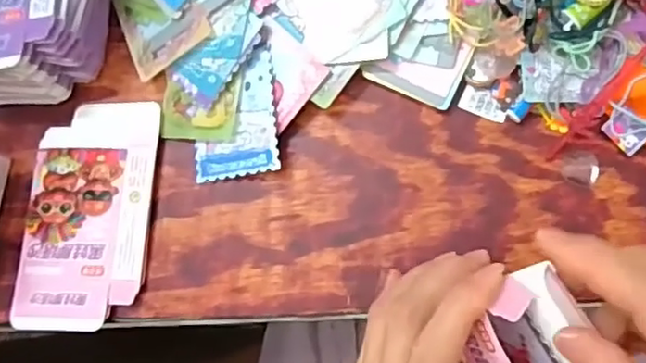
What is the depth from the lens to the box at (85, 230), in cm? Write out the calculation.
Edges: (103, 102), (72, 331)
Actual size across the line of sight ≈ 15.6 cm
Apparent size = √((103 - 72)² + (331 - 102)²) = 231 px
Focal length ≈ 620 px
Depth = focal length · actual size / apparent size = 620 · 15.6 / 231 = 41.9 cm
